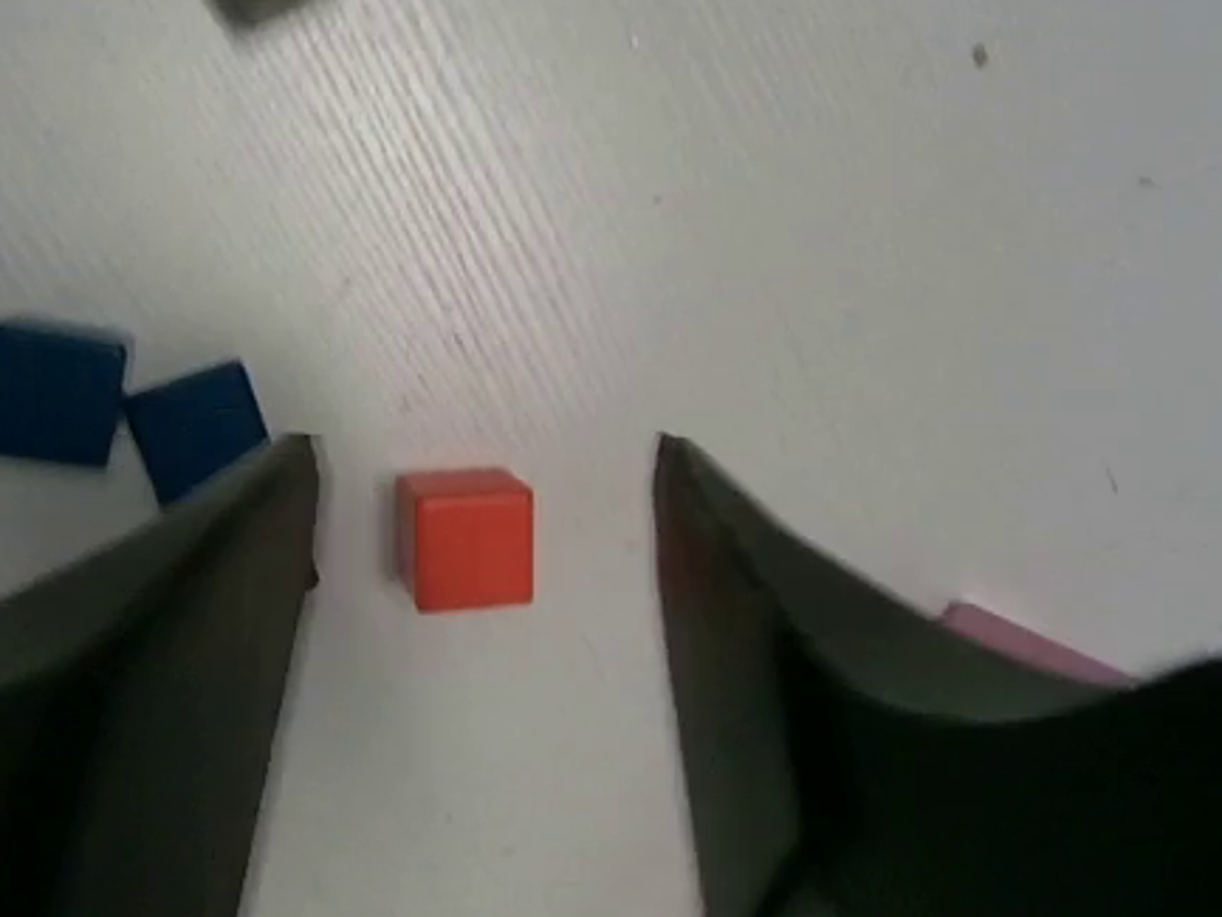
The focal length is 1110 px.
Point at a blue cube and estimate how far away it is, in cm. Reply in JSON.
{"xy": [52, 379], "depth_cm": 24.3}
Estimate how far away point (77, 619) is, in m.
0.085
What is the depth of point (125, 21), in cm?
26.8
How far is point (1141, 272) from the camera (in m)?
0.356
